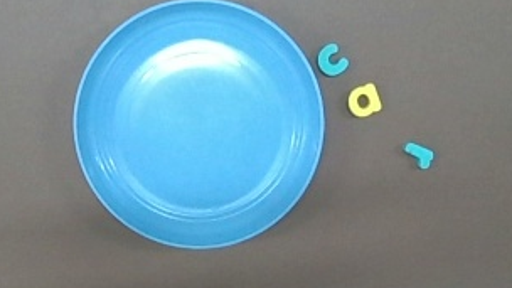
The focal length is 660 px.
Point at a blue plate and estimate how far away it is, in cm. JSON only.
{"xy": [199, 110], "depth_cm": 53.3}
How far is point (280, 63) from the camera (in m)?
0.521
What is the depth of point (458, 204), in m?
0.557
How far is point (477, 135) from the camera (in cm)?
54.7
